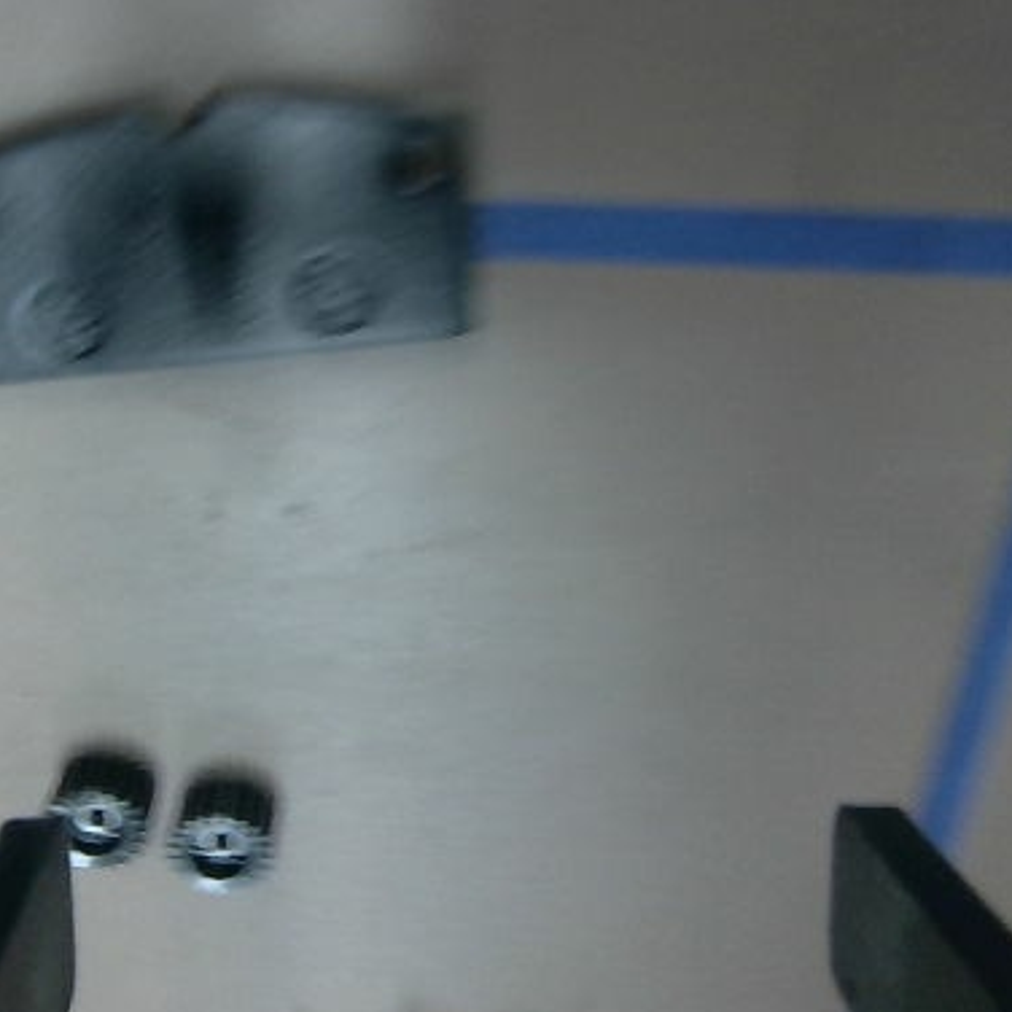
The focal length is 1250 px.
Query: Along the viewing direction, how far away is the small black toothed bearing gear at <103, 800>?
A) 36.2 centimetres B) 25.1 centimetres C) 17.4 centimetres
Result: B) 25.1 centimetres
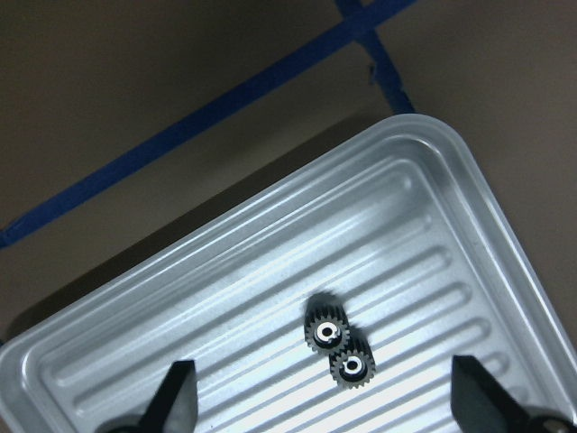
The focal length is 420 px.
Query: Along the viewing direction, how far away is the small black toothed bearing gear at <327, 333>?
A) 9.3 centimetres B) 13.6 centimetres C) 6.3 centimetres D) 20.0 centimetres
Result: D) 20.0 centimetres
